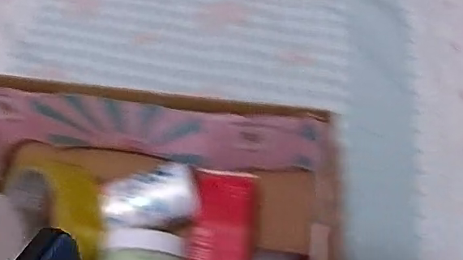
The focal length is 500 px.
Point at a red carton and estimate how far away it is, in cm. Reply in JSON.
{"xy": [220, 234], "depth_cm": 35.2}
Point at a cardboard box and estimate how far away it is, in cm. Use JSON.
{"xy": [328, 245], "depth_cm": 31.2}
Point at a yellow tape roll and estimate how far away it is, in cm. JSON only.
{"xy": [56, 193], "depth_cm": 33.0}
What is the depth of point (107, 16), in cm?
50.0
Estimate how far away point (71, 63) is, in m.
0.466
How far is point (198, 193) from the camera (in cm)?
36.9
